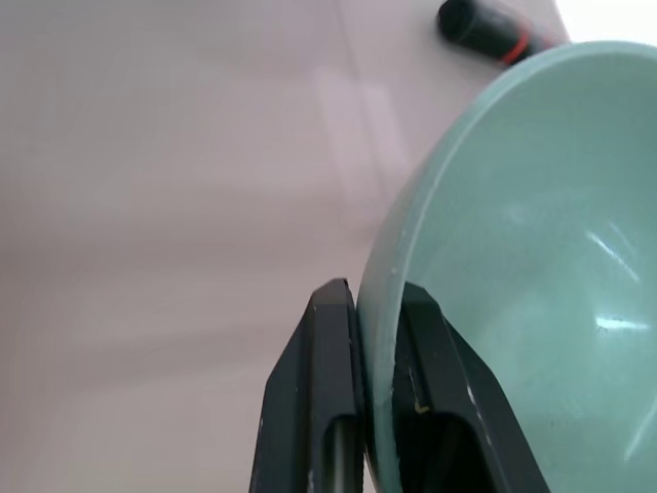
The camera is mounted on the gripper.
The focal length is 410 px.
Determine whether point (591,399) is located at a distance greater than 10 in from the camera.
nope
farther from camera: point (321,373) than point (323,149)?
nope
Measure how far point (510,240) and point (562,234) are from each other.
0.8 in
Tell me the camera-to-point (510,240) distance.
4.6 in
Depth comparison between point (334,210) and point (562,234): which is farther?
point (334,210)
